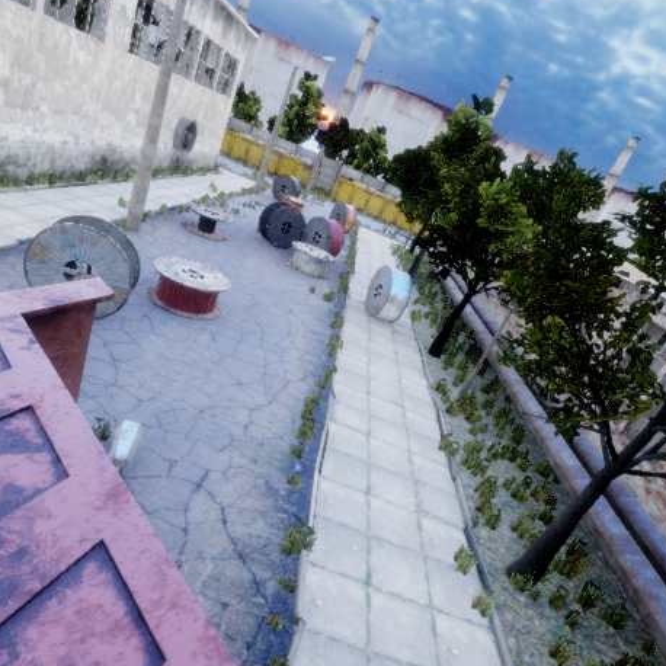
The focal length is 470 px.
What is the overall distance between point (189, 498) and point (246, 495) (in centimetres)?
92

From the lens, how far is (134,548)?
2302 millimetres

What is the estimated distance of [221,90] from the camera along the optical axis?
111 ft

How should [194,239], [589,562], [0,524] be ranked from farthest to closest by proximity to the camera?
[194,239], [589,562], [0,524]

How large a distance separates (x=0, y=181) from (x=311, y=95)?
162 feet

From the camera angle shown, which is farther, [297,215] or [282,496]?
[297,215]

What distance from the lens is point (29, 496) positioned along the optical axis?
2.38m

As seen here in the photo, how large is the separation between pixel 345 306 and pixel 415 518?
35.6 ft

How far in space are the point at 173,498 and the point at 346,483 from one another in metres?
3.23

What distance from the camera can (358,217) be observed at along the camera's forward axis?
1881 inches

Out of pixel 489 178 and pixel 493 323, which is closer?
pixel 489 178

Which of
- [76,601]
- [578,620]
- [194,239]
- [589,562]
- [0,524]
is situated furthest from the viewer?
[194,239]

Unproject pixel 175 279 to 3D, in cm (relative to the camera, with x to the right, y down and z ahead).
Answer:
(-403, -134, 1185)

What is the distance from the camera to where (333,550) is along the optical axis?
6997 mm

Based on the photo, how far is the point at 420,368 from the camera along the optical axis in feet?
51.1

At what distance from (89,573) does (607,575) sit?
10.3 m

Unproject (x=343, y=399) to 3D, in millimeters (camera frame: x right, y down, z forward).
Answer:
(264, 1659, 11526)

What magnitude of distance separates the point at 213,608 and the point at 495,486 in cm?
680

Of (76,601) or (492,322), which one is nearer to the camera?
(76,601)

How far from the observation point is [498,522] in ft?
29.3

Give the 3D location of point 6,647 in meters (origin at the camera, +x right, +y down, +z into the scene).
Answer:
(-1.28, 1.24, 1.75)

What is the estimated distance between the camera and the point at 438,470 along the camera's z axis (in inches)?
403

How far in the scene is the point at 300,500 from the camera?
25.2 ft
